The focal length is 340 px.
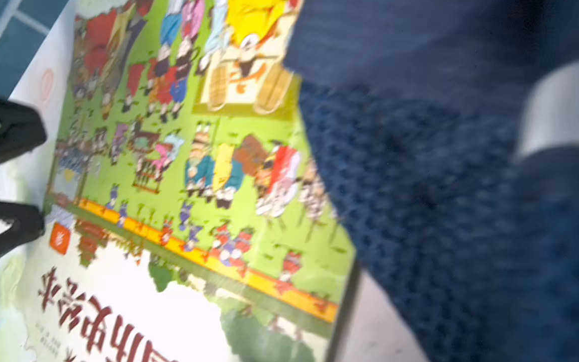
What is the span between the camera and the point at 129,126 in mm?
164

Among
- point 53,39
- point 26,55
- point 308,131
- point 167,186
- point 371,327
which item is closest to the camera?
point 371,327

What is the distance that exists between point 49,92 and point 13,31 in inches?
4.88

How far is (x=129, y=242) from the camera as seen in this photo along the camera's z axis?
14.6 centimetres

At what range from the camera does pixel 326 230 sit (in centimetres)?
10.6

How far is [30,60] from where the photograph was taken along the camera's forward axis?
30.4cm

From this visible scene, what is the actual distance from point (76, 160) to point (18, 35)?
0.641 ft

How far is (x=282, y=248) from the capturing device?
0.111 m

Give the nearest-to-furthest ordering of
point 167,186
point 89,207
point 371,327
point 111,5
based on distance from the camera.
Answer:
1. point 371,327
2. point 167,186
3. point 89,207
4. point 111,5

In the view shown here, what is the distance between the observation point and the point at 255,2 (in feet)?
0.460

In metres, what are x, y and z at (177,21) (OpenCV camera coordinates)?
(-0.053, -0.069, 0.162)

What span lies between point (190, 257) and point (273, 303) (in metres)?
0.039

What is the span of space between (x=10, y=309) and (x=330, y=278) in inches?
8.31

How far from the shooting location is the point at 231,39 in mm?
142

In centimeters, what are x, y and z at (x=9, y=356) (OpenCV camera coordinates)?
(-17.0, 10.0, 17.5)

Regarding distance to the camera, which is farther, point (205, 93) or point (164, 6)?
point (164, 6)

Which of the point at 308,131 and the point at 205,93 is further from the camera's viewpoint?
the point at 205,93

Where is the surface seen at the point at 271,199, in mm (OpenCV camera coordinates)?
(-7, 7, 117)

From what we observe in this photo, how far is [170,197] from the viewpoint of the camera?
0.456 feet

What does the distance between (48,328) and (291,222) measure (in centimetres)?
15.5

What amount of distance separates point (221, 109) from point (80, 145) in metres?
0.105

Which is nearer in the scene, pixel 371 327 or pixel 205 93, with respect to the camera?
pixel 371 327

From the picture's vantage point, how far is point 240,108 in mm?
131
